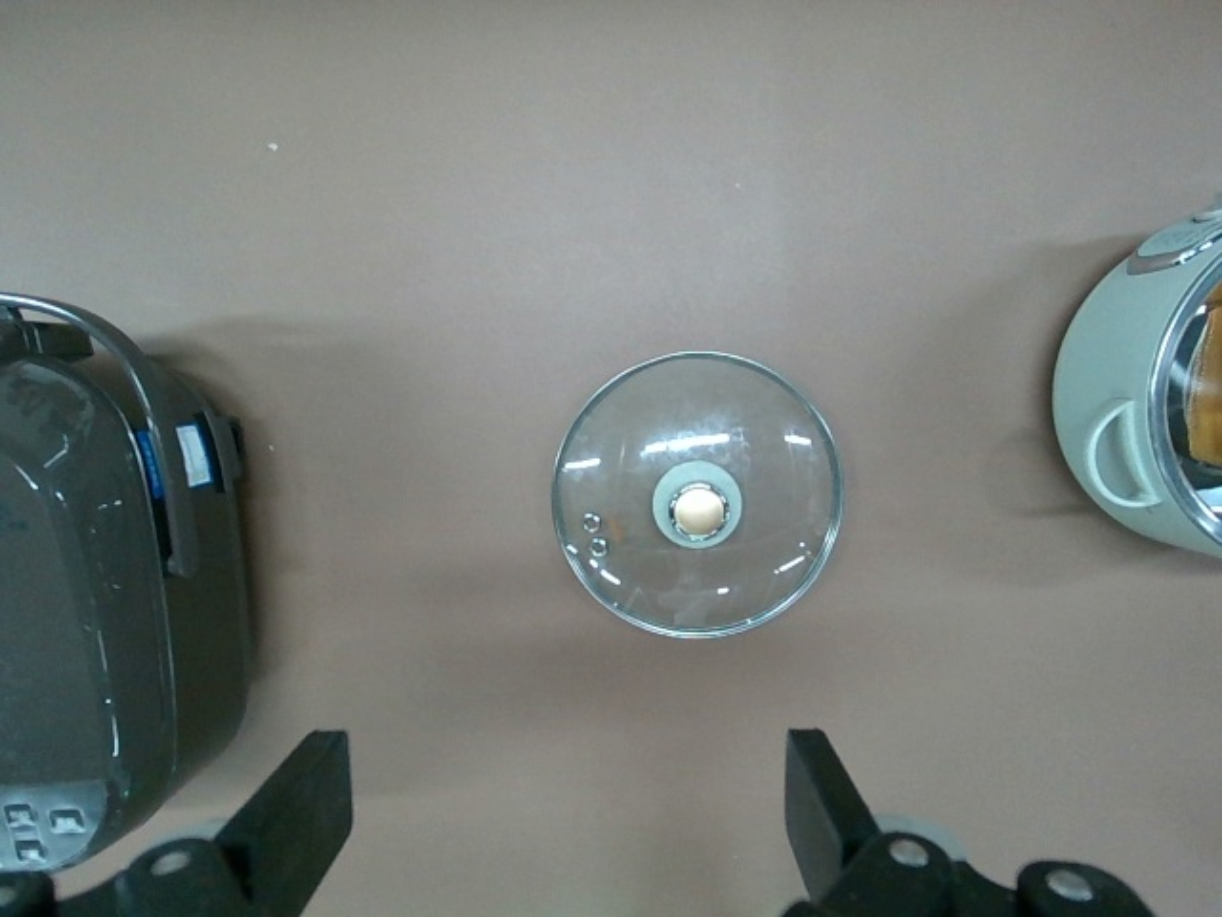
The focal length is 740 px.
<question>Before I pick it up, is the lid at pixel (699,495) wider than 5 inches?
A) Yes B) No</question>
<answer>A</answer>
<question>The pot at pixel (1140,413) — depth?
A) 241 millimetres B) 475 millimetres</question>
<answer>B</answer>
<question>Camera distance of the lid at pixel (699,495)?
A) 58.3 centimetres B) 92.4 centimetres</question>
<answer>A</answer>
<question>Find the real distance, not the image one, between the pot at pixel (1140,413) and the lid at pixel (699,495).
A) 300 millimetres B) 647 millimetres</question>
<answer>A</answer>
